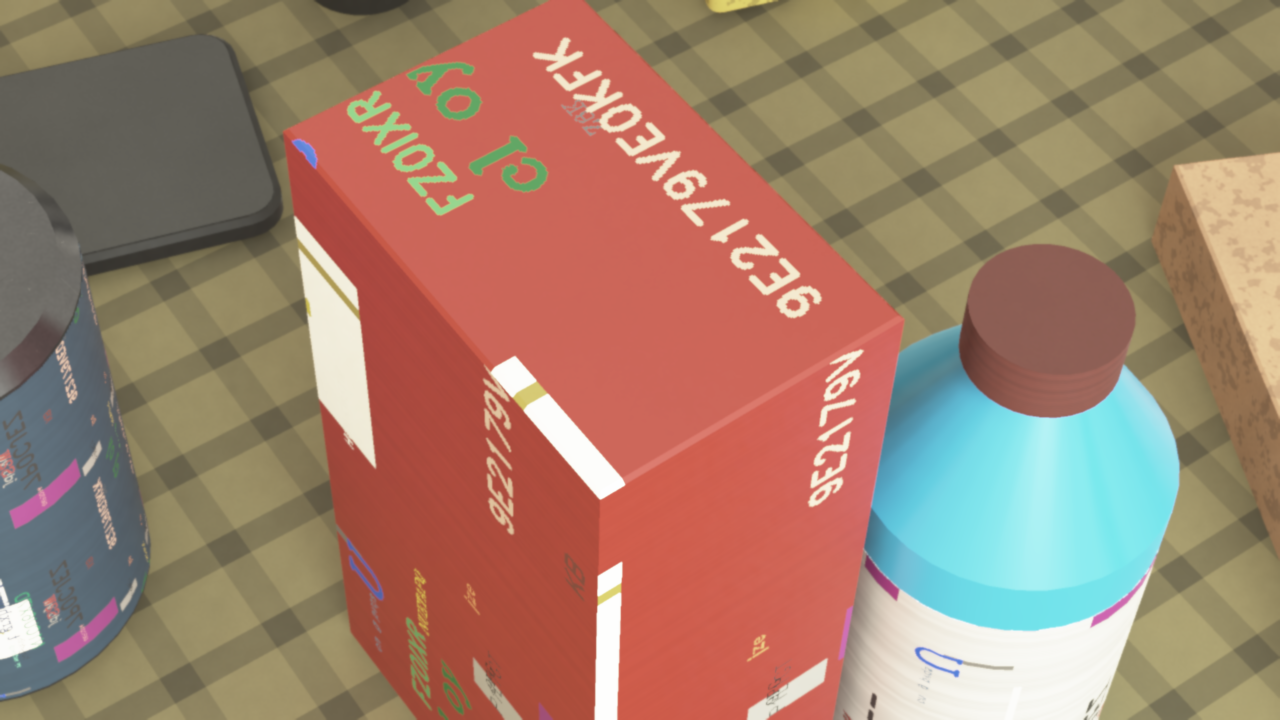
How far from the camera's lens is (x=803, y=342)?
396 millimetres

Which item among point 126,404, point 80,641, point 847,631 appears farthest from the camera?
point 126,404

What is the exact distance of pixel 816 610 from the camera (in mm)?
462

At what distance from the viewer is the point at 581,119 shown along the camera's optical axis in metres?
0.425

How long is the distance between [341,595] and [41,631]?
7.1cm

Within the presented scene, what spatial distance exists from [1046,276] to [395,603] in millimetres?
159

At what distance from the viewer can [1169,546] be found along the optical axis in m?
0.577

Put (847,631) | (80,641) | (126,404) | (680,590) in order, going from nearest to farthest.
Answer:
(680,590), (847,631), (80,641), (126,404)

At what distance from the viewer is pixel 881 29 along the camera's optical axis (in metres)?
0.680

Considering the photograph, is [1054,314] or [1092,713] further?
[1092,713]

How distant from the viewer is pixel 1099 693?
50.2cm

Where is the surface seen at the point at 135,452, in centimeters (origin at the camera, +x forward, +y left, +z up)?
(58.6, 12.2, -2.2)

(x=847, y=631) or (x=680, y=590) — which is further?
(x=847, y=631)

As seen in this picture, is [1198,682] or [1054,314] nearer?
[1054,314]

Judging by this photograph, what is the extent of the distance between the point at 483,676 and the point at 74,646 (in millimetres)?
110

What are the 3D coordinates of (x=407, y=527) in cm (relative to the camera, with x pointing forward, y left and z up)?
(47.5, 4.6, -3.3)

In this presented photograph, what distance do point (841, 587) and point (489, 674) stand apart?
72mm

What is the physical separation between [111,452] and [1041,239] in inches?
9.97

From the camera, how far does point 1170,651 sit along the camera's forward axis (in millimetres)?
560

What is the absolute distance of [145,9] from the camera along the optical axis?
2.224ft

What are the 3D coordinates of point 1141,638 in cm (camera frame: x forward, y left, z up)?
(56.2, -11.6, -6.5)

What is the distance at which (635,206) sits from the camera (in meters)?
0.413

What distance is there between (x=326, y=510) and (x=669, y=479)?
207 millimetres
